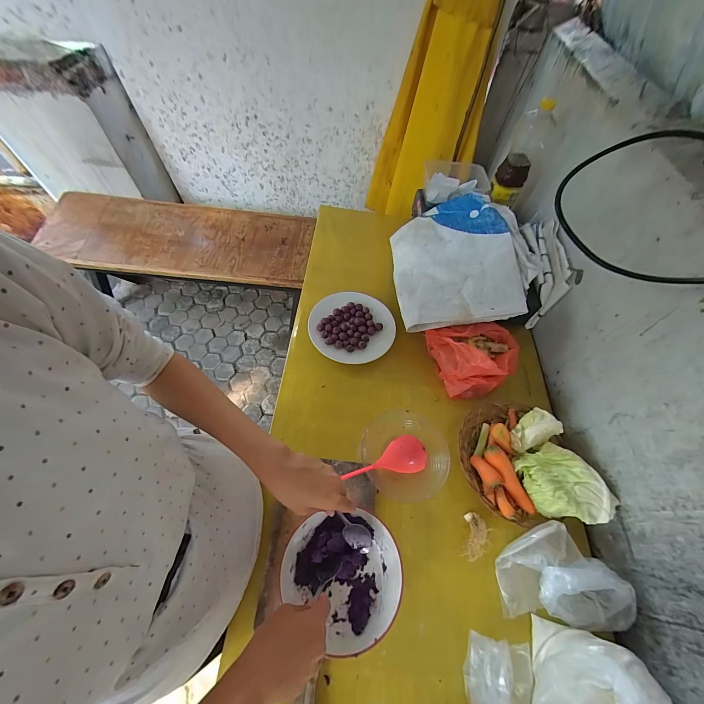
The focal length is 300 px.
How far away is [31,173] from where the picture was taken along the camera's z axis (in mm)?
1177

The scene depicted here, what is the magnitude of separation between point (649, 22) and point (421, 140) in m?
0.555

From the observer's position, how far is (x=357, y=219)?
888 mm

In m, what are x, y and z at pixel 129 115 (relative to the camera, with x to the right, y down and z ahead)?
(-0.822, -0.876, 1.093)

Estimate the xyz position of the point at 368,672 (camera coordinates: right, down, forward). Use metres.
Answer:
(0.024, 0.456, 0.421)

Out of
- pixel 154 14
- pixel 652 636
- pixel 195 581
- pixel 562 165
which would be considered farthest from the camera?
pixel 154 14

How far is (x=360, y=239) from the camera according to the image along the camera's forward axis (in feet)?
2.848

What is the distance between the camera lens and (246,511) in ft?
1.346

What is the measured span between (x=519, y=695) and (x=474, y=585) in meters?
0.120

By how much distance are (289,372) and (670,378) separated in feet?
2.098

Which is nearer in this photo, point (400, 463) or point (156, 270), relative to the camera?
point (400, 463)

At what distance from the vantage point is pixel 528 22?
0.772m

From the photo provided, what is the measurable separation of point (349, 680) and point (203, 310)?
1.622 meters

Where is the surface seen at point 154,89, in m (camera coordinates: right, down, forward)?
(-0.679, -0.902, 1.016)

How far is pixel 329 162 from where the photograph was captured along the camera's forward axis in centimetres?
115.7

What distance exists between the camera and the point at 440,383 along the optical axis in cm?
66.1

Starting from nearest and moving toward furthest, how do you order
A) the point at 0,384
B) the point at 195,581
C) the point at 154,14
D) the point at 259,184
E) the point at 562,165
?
the point at 0,384 < the point at 195,581 < the point at 562,165 < the point at 154,14 < the point at 259,184

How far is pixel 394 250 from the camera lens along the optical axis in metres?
0.779

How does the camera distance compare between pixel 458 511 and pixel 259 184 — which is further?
pixel 259 184

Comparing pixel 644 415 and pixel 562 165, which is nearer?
pixel 644 415

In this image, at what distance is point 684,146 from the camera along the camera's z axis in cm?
44.9

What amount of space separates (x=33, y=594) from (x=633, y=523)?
702 mm

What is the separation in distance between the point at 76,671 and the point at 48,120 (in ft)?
5.193
